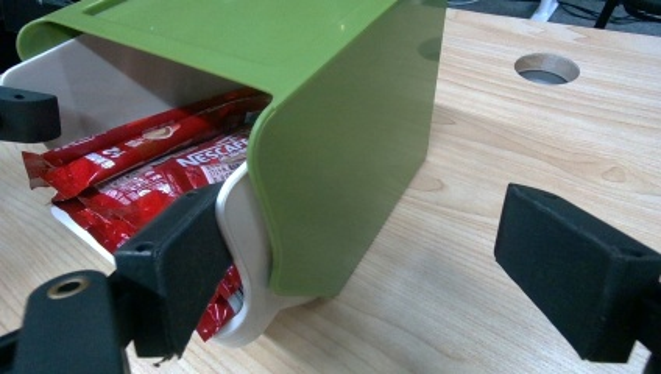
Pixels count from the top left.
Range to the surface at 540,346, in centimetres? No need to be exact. 16
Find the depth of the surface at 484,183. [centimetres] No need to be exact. 22
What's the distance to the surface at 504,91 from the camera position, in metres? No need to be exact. 0.28
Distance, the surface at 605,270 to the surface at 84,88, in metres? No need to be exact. 0.21
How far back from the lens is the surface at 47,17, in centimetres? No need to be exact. 14
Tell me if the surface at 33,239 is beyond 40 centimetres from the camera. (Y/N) N
